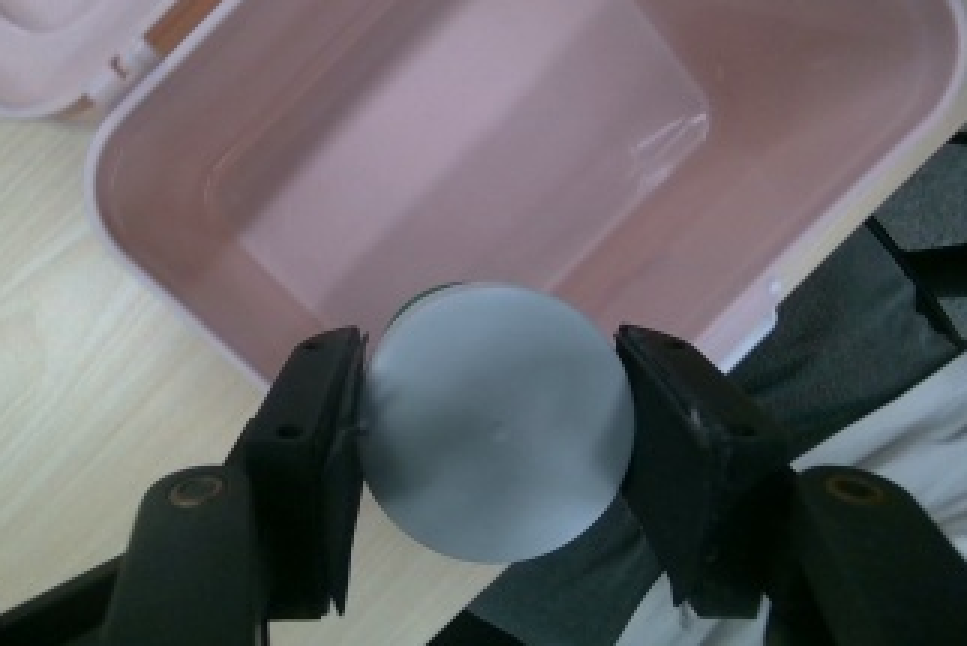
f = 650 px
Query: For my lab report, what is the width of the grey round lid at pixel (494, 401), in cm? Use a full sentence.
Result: Edge to edge, the grey round lid at pixel (494, 401) spans 3.9 cm.
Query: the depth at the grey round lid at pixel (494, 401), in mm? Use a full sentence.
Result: In this image, the depth of the grey round lid at pixel (494, 401) is roughly 93 mm.
